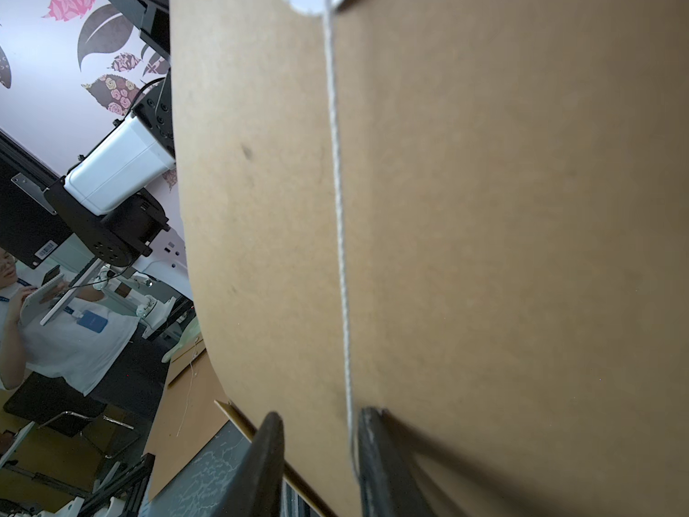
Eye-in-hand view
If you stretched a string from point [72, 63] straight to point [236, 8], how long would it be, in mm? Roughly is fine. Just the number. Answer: 783
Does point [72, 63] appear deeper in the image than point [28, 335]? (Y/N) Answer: N
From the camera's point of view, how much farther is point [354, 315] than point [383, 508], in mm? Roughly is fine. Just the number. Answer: 22
